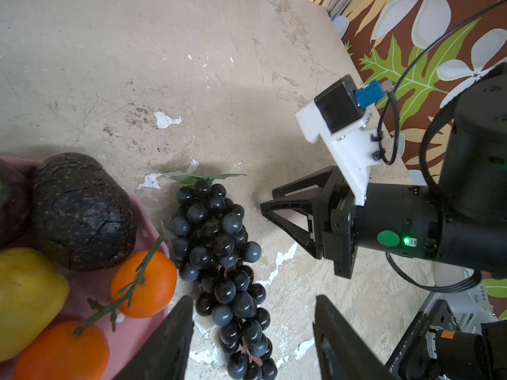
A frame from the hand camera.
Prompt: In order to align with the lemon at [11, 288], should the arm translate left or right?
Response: Left.

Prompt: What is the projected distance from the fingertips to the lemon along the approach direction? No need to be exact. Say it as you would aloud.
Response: Fourteen millimetres.

